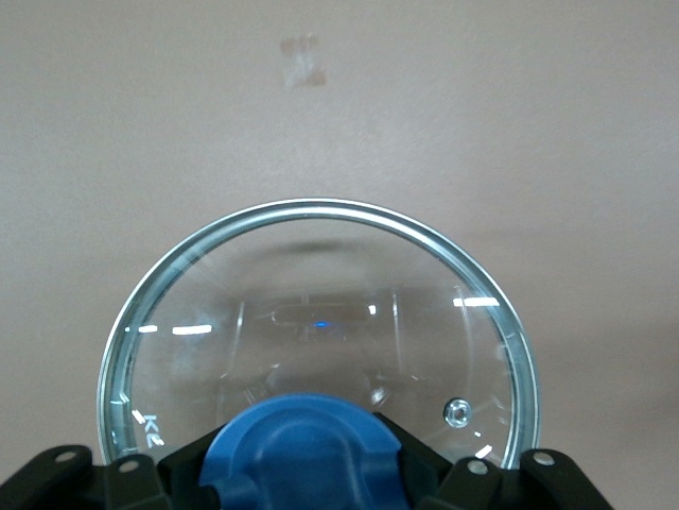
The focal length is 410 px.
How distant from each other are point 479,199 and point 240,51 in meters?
0.164

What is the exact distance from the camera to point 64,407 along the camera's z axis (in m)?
0.247

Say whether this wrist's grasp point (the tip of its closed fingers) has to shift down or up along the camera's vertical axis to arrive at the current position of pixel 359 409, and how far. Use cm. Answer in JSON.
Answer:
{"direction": "up", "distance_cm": 1.8}

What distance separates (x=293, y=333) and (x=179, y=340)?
69mm

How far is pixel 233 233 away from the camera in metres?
0.168

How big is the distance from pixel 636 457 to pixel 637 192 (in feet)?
0.543

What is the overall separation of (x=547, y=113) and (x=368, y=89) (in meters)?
0.107

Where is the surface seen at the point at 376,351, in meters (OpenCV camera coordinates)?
(0.020, 0.055, 0.249)

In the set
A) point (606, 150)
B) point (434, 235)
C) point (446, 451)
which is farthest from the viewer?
point (606, 150)

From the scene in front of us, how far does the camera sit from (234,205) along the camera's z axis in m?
0.242

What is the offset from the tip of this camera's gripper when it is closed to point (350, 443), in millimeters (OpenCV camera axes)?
(13, -9, -46)

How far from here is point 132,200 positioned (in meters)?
0.240

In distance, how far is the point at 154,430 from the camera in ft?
0.617

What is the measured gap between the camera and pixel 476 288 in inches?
6.77

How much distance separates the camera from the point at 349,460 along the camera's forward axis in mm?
118

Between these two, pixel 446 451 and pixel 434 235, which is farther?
pixel 446 451

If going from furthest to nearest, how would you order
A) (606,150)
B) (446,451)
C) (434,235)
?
1. (606,150)
2. (446,451)
3. (434,235)

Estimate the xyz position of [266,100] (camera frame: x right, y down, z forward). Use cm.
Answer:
(-4.4, -9.2, 23.8)

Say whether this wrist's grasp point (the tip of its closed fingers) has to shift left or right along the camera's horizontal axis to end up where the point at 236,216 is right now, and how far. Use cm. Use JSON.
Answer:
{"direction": "left", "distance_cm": 3.3}

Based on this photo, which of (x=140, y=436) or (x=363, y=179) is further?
(x=363, y=179)

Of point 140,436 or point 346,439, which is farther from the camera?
point 140,436

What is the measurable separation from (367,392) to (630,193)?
0.654 feet

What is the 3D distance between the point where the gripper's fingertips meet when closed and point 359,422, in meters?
0.050

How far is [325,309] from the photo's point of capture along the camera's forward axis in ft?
0.811

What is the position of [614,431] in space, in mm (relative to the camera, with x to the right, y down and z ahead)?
(171, 108, 256)

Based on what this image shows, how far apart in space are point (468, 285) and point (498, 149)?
0.111m

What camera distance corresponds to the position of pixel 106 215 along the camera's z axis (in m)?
0.240
